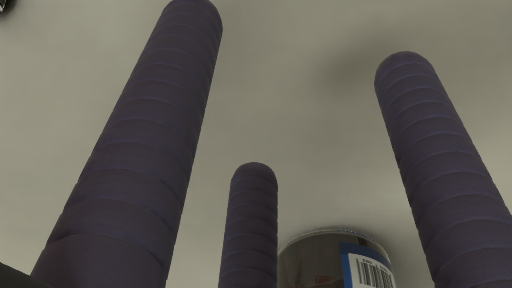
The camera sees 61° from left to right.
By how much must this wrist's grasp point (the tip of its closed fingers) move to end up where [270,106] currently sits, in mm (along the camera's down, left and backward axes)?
(-2, 1, -81)

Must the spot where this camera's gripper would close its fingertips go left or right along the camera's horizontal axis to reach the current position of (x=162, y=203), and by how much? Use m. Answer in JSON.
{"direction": "left", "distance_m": 0.022}

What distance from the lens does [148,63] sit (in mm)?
87

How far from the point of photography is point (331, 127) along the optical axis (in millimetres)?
228

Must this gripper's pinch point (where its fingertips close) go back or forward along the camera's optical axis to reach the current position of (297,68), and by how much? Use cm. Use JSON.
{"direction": "forward", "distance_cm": 6.7}

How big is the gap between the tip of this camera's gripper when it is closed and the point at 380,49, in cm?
8.1

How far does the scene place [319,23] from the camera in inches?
7.57

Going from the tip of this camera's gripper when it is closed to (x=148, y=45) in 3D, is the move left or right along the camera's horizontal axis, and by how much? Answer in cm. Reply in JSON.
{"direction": "left", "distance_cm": 3.2}

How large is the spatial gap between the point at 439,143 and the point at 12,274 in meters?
0.080

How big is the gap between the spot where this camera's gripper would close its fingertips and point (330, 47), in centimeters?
7.0

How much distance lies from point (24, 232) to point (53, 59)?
143mm

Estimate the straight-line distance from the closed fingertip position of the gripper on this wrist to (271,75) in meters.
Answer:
0.072

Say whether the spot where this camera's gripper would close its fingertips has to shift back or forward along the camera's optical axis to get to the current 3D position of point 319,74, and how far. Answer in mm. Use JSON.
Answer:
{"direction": "forward", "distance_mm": 69}

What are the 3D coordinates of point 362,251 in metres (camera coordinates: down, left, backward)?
(0.065, -0.065, -0.265)

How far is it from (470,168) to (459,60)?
5.27 inches

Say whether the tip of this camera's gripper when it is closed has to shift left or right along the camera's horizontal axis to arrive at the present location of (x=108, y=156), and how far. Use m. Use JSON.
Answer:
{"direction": "left", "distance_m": 0.031}

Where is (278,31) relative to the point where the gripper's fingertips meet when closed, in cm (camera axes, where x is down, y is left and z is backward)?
(-3.3, -0.1, -5.6)

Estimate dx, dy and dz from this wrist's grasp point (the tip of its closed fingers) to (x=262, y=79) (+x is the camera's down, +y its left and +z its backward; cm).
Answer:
(-1.4, 0.5, -7.2)

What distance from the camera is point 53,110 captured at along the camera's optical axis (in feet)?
0.745

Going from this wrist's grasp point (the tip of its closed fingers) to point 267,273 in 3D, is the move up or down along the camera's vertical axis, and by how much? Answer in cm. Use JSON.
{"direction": "down", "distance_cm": 5.3}
